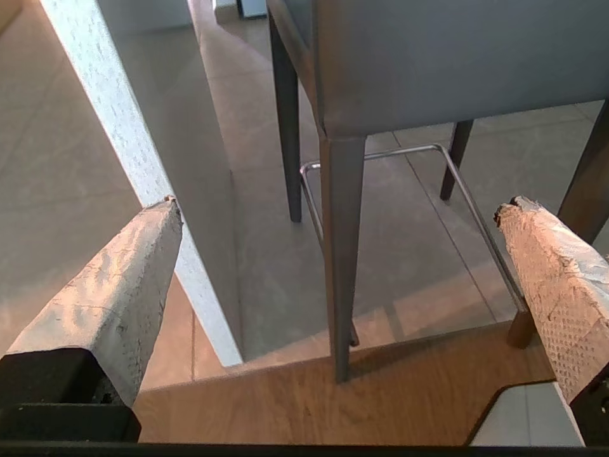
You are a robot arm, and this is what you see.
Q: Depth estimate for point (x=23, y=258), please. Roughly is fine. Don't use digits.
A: One thousand thirty-seven millimetres
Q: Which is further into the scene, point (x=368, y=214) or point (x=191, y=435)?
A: Point (x=368, y=214)
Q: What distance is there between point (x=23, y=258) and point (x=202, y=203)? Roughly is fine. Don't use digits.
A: Six hundred ninety-seven millimetres
